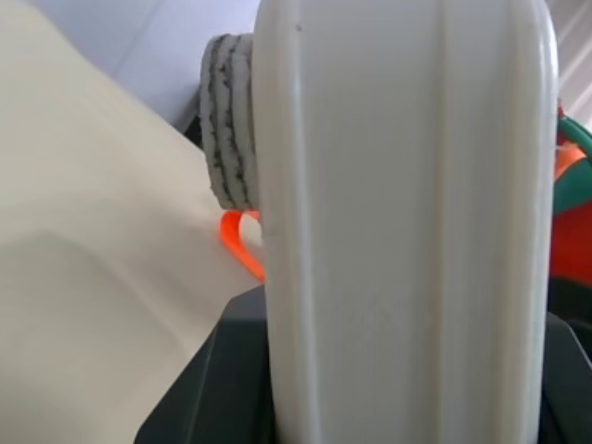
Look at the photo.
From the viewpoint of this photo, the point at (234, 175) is 69 millimeters away.
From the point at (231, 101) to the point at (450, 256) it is 30 millimeters.
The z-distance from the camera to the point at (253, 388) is 63 millimeters.
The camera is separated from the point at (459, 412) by 58 millimeters.
